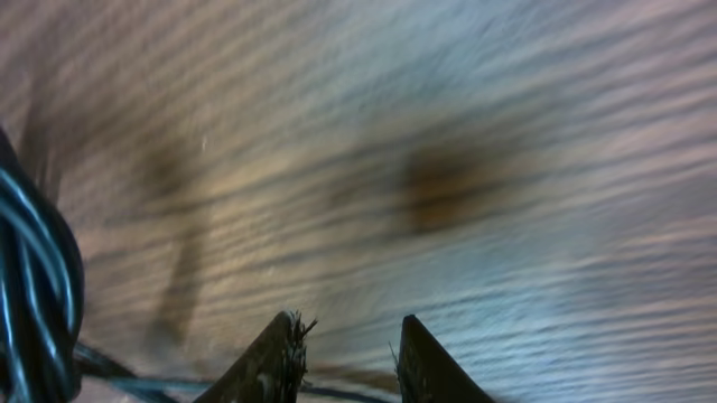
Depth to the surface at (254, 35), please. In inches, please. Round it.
5 inches
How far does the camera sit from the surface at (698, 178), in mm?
106 millimetres
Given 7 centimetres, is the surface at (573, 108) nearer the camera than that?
No
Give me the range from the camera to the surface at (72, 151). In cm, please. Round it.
16 centimetres
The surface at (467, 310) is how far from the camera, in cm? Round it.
13 centimetres
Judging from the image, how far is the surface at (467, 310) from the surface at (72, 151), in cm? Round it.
18 centimetres
